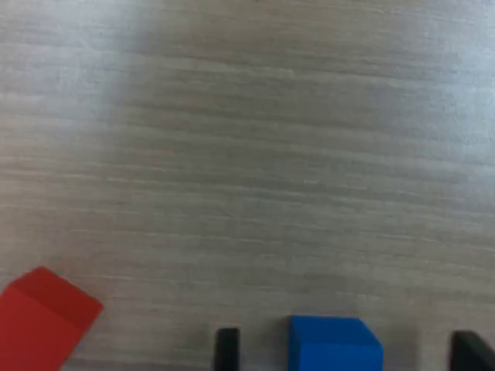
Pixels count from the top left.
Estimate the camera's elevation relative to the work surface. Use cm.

Approximately 16.4 cm

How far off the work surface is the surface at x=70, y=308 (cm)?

Approximately 1.7 cm

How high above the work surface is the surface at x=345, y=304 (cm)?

Approximately 0.0 cm

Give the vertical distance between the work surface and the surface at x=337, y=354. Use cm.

Approximately 2.4 cm

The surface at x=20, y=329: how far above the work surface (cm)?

Approximately 2.7 cm

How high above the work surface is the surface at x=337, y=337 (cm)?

Approximately 1.8 cm

